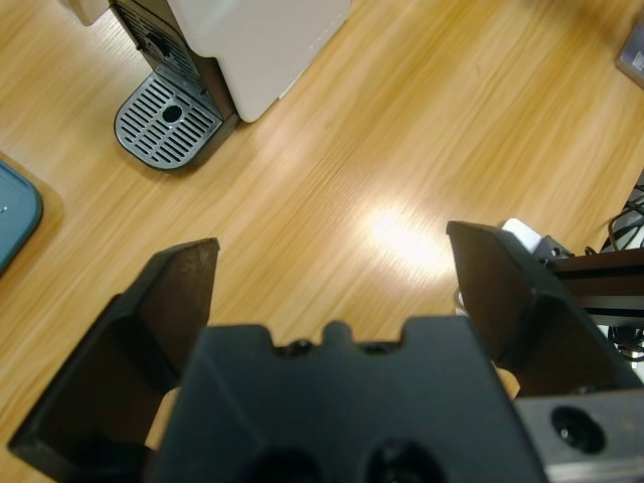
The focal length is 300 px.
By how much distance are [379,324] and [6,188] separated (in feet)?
1.29

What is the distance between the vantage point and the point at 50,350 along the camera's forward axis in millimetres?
276

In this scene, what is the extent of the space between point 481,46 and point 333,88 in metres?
0.18

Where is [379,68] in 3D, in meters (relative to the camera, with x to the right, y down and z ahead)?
(0.057, -0.214, 0.332)

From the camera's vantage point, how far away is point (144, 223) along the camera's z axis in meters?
0.29

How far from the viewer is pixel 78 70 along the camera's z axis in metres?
0.30

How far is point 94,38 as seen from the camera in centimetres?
30.9

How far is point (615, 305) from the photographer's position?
0.20 m

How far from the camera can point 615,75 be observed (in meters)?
0.36

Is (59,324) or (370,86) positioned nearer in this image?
(59,324)

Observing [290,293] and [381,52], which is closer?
[290,293]

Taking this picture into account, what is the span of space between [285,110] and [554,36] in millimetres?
346

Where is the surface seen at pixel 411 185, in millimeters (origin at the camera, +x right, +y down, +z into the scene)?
(88, -81, 321)

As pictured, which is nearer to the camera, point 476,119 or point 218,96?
point 218,96

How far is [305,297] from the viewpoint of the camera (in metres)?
0.30

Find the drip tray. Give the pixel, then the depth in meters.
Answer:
(165, 121), 0.282 meters

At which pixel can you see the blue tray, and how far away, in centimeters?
(11,222), 28.0 centimeters

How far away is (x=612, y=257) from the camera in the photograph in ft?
0.69

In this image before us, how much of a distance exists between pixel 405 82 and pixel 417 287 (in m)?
0.23
